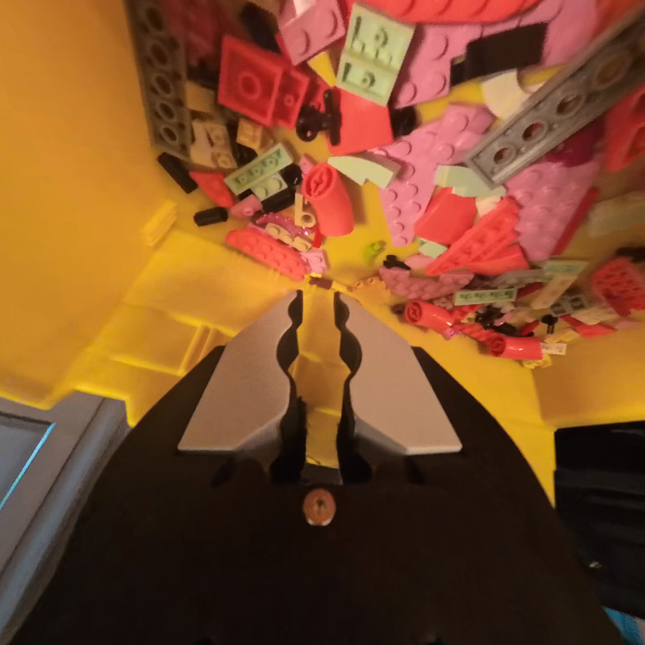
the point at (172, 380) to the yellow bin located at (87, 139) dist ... 92 mm.
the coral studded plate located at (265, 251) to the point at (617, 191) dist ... 144 mm.
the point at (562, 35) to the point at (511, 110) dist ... 16 mm.
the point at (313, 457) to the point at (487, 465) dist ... 88 mm.
